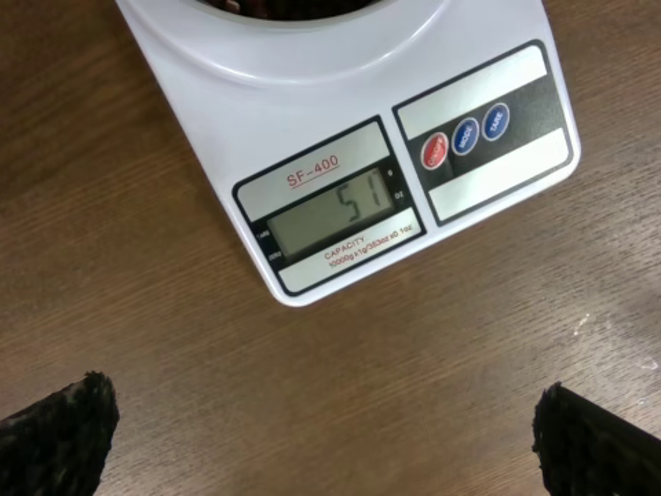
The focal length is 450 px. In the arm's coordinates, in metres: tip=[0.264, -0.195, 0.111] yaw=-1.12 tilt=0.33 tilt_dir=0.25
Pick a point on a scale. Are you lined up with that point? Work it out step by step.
Scale: pixel (378, 121)
Going straight down, the gripper lands at: (316, 295)
Error right in the image ≈ 0.025 m
Error up in the image ≈ 0.074 m
Image right, in the arm's axes = (cos(yaw), sin(yaw)) = (cos(-1.12), sin(-1.12)) = (0.436, -0.900)
Image up, in the arm's axes = (-sin(yaw), cos(yaw)) = (0.900, 0.436)
Move = error right × image right + error up × image up = 0.025 × (0.436, -0.900) + 0.074 × (0.900, 0.436) = (0.077, 0.010) m
New position = tip + move = (0.264, -0.195) + (0.077, 0.010) = (0.341, -0.185) m
Length of the move = √(0.077² + 0.010²) = 0.078 m
Lined up (within 0.02 m)? 0.078 ≥ 0.02, so no
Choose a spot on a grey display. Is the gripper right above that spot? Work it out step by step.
Grey display: pixel (353, 201)
Going straight down, the gripper lands at: (316, 295)
Error right in the image ≈ 0.016 m
Error up in the image ≈ 0.041 m
Image right, in the arm's axes = (cos(yaw), sin(yaw)) = (cos(-1.12), sin(-1.12)) = (0.436, -0.900)
Image up, in the arm's axes = (-sin(yaw), cos(yaw)) = (0.900, 0.436)
Move = error right × image right + error up × image up = 0.016 × (0.436, -0.900) + 0.041 × (0.900, 0.436) = (0.044, 0.003) m
New position = tip + move = (0.264, -0.195) + (0.044, 0.003) = (0.308, -0.192) m
Length of the move = √(0.044² + 0.003²) = 0.044 m
Lined up (within 0.02 m)? 0.044 ≥ 0.02, so no
